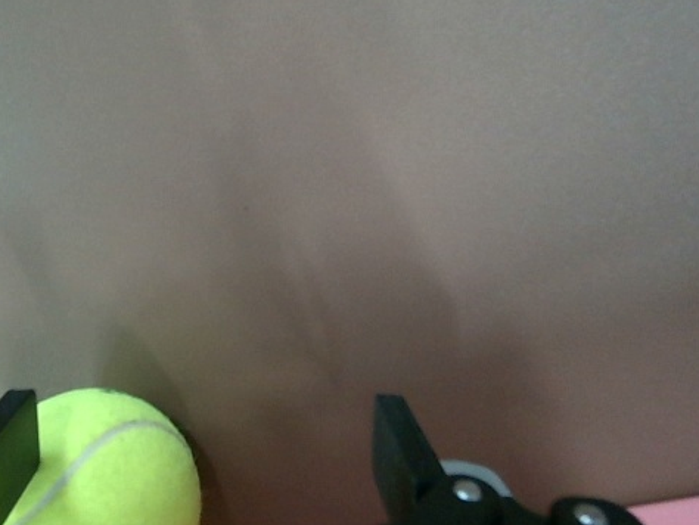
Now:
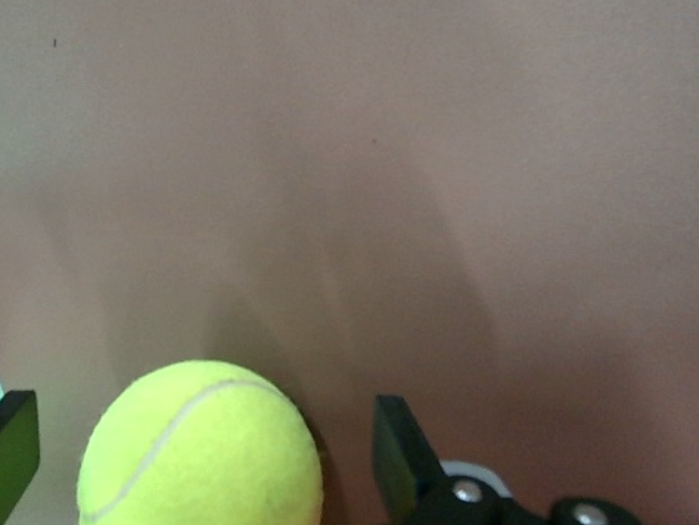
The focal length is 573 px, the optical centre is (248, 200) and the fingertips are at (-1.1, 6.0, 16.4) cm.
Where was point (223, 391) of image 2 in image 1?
[127, 434]
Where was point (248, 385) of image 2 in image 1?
[149, 427]
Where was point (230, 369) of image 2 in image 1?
[133, 406]
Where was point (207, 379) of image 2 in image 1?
[112, 419]
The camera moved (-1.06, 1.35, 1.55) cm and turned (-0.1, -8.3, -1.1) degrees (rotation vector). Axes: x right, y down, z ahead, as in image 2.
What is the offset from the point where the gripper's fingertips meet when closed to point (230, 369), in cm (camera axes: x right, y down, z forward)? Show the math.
In image 1: (133, 406)
Lens distortion: small
Without the rotation = (133, 406) rotated by (0.1, 8.3, 1.1) degrees = (214, 400)
Shift in y = 400 - 369 = 31 px
Pixels from centre = 400 - 200 = 200 px
Depth = (focal length * move down - pixels from centre * move ahead) / shift = (573 * 1.35 - 200 * 1.55) / 31 = (773.55 - 310) / 31 = 463.55 / 31 = 15.0 cm
Right of the camera = (x - centre x) * depth / focal length = (230 - 248) * 15.0 / 573 = -0.5 cm
Down from the camera = (y - centre y) * depth / focal length = (369 - 200) * 15.0 / 573 = 4.4 cm
From the fingertips = (right, down, depth) - fingertips = (-0.5, 4.4, 15.0) - (-1.1, 6.0, 16.4) = (0.6, -1.6, -1.4) cm
Between the fingers? maybe
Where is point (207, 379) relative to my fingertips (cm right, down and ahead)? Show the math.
In image 1: (112, 419)
Lens distortion: small
Without the rotation = (112, 419) rotated by (0.1, 8.3, 1.1) degrees = (193, 411)
Shift in y = 411 - 379 = 32 px
Pixels from centre = 411 - 200 = 211 px
Depth = (focal length * move down - pixels from centre * move ahead) / shift = (573 * 1.35 - 211 * 1.55) / 32 = (773.55 - 327.05) / 32 = 446.5 / 32 = 14.0 cm
Right of the camera = (x - centre x) * depth / focal length = (207 - 248) * 14.0 / 573 = -1.0 cm
Down from the camera = (y - centre y) * depth / focal length = (379 - 200) * 14.0 / 573 = 4.4 cm
From the fingertips = (right, down, depth) - fingertips = (-1.0, 4.4, 14.0) - (-1.1, 6.0, 16.4) = (0.1, -1.6, -2.4) cm
Between the fingers? no
